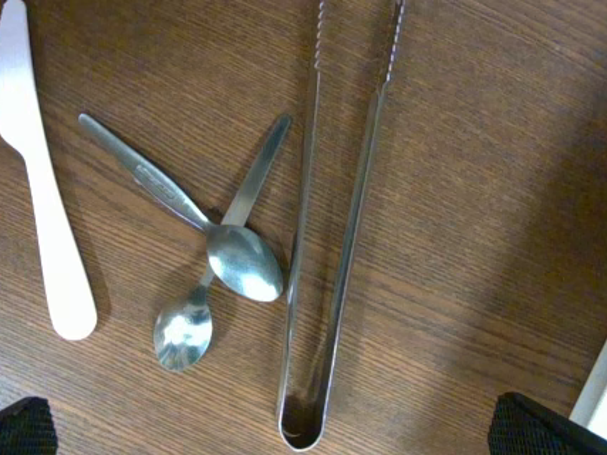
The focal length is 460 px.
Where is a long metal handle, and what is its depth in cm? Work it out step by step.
Position in the image: (149, 175)
Endpoints: (81, 114), (206, 228)
Apparent size = √((206 − 81)² + (228 − 114)²) = 169 px
Real size ≈ 8.5 cm
Depth = focal length × real size ÷ apparent size = 460 × 8.5 ÷ 169 = 23.1 cm
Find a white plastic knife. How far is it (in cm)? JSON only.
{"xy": [20, 125], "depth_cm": 22.7}
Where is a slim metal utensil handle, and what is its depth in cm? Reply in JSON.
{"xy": [300, 440], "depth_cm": 23.0}
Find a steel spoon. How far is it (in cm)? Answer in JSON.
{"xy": [240, 256], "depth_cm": 22.1}
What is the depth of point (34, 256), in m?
0.23
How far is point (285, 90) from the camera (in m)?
0.24
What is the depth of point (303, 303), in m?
0.23
